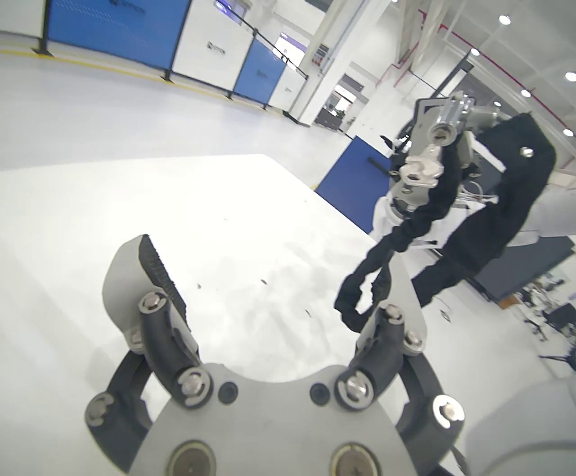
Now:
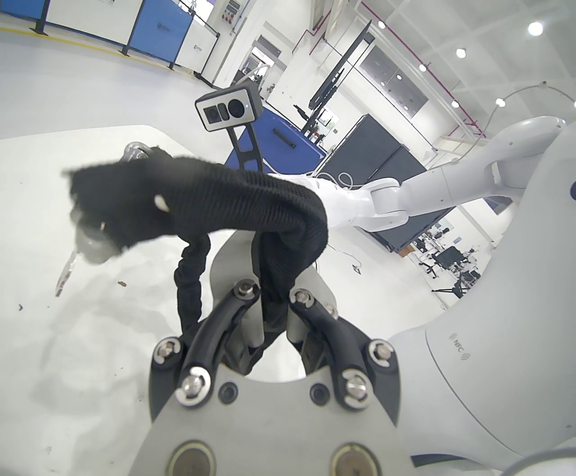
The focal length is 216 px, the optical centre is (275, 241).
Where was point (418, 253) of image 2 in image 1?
[523, 307]
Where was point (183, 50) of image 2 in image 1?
[276, 93]
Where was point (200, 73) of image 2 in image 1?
[288, 111]
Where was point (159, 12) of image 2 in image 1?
[259, 61]
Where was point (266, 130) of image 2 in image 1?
[360, 159]
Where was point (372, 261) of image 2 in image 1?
[464, 308]
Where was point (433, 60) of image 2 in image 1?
[537, 85]
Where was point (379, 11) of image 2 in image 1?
[471, 39]
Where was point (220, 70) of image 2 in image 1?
[306, 108]
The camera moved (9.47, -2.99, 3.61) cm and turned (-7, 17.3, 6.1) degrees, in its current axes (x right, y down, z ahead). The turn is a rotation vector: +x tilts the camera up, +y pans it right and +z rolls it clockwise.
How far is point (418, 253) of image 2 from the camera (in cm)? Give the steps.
Match in image 1: (523, 307)
Lens distortion: too large to triangulate
Depth ≈ 530.2 cm
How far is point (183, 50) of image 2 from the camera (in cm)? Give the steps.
Match in image 1: (276, 93)
Lens distortion: too large to triangulate
Depth ≈ 393.1 cm
